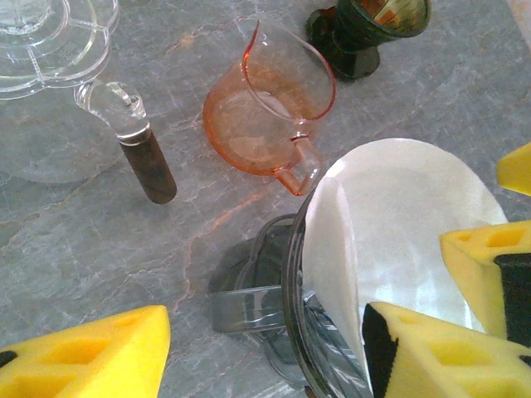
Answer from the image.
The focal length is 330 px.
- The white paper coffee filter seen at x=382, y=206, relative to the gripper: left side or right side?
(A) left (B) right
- (B) right
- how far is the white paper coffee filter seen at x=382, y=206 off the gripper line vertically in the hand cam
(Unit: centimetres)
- Up by 0.9 cm
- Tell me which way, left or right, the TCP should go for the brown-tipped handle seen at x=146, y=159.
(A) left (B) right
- (A) left
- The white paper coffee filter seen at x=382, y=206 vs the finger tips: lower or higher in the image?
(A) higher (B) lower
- (A) higher
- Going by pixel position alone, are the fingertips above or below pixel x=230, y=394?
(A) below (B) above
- (B) above
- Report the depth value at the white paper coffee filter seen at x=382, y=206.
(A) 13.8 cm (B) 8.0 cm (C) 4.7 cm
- (A) 13.8 cm
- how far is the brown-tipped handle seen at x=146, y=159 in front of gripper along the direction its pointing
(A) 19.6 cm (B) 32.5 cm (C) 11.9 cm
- (C) 11.9 cm
